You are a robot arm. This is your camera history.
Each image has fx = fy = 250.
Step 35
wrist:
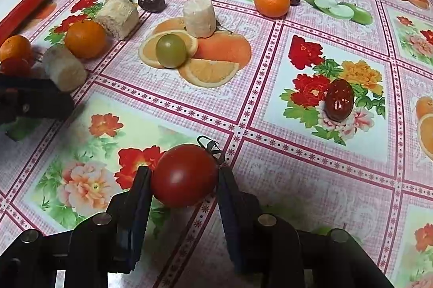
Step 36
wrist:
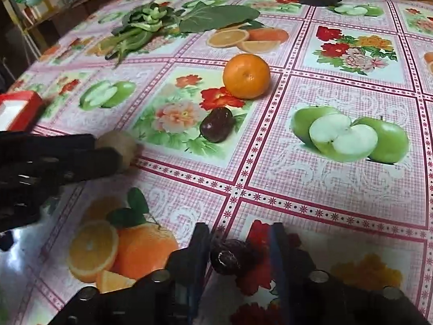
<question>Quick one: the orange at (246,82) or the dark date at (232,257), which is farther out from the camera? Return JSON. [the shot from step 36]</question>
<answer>{"value": "orange"}</answer>
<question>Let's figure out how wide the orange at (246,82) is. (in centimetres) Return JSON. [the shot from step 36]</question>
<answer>{"value_cm": 3.6}</answer>
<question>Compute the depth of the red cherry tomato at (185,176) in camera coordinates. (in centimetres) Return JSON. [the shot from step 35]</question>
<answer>{"value_cm": 10.3}</answer>
